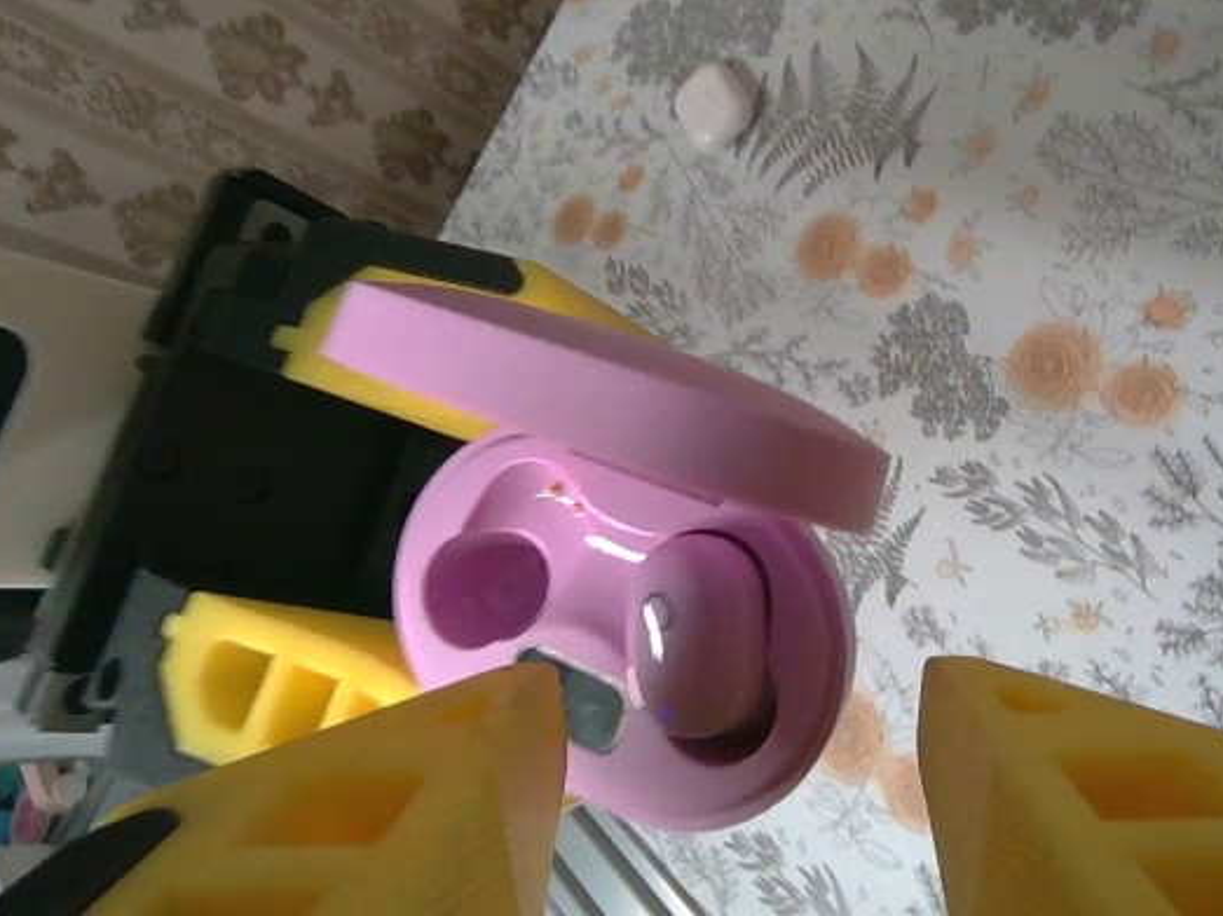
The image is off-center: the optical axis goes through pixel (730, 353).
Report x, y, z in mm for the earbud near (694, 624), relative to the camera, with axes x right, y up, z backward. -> (-4, -28, -94)
